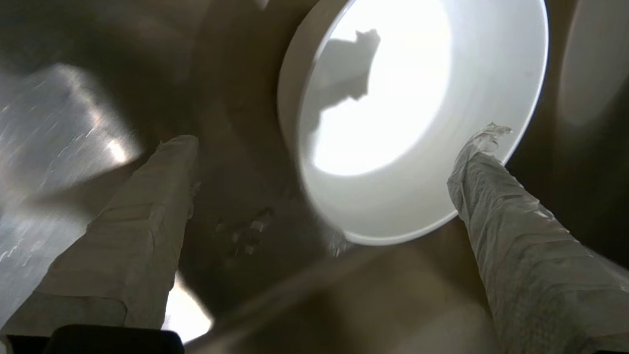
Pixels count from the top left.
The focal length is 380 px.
- Is the spot at pixel <191, 87> further back in the scene than the spot at pixel <347, 137>? Return JSON.
- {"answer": false}
- I need to know: is the spot at pixel <314, 228> over 40 cm from the camera? Return JSON.
- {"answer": false}
- Could you estimate how far the spot at pixel <469, 117> is from the camera? In centimetres, please. Roughly is fine. Return JSON.
- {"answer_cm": 21}
- The spot at pixel <100, 104> and the spot at pixel <314, 228>: distance? In centimetres, please. Roughly is fine. Return JSON.
- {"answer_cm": 13}
- What distance separates the spot at pixel <24, 274> from the camera? In centimetres, please. Roughly is fine. Return JSON.
- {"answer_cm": 15}
- Compute the norm of the vector from the spot at pixel <347, 137> to the spot at pixel <24, 274>. In centimetres, please. Roughly is fine. Return JSON.
- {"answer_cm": 16}
- Please tell me the depth of the spot at pixel <100, 104> as seen from the camera. In centimetres, please. Roughly is fine. Return JSON.
- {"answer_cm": 14}
